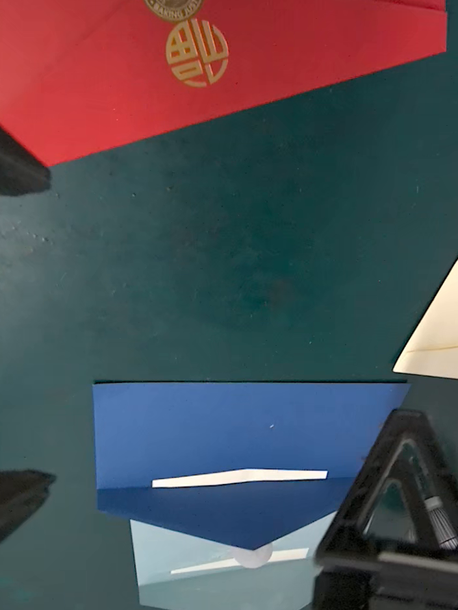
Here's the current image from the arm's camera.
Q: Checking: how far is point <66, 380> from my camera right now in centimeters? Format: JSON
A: {"estimate_cm": 28.7}
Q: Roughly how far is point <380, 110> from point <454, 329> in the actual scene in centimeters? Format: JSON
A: {"estimate_cm": 16.5}
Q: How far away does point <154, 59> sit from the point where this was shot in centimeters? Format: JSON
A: {"estimate_cm": 20.5}
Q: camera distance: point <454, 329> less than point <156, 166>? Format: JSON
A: {"estimate": false}
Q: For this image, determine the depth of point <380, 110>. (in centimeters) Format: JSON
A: {"estimate_cm": 22.8}
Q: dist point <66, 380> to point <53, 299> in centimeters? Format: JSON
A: {"estimate_cm": 6.0}
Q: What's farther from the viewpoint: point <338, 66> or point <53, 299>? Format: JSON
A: {"estimate": "point <53, 299>"}
